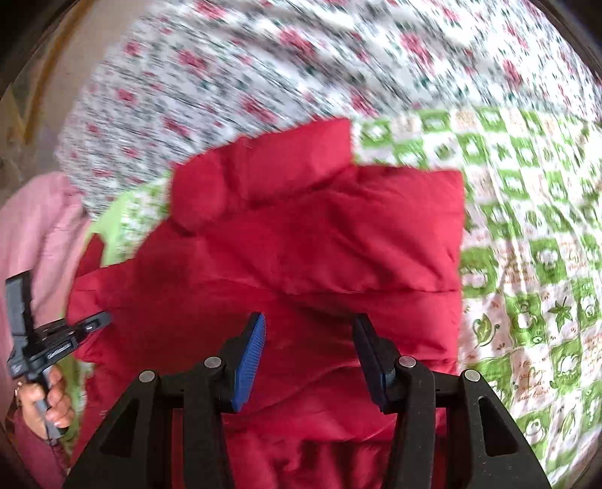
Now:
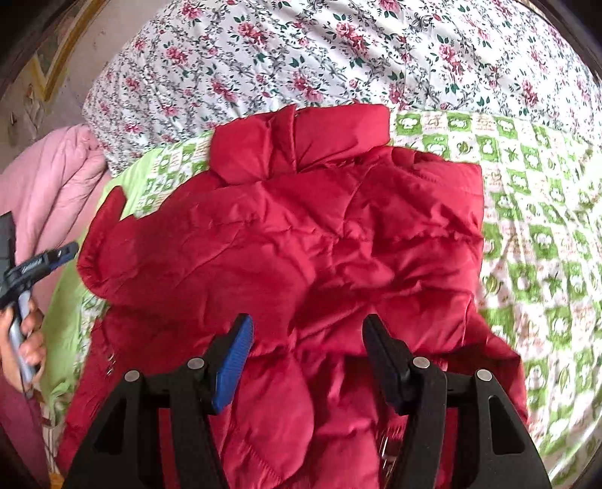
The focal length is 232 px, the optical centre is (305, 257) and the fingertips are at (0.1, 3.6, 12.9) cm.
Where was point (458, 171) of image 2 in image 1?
[426, 184]
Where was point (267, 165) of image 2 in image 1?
[222, 206]
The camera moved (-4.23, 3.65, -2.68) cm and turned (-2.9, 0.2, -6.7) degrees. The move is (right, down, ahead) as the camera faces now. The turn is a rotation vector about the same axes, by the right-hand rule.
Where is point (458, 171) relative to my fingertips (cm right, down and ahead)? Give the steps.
Same point in image 1: (426, 184)
Lens distortion: too large to triangulate
Estimated depth ≈ 16.1 cm
Right of the camera ≈ 13.4 cm
Down from the camera ≈ -7.5 cm
Offset = (right, down, depth) − fingertips = (13.4, -7.5, 16.1) − (0.1, 3.6, 12.9) = (13.3, -11.1, 3.2) cm
Between the fingers? no
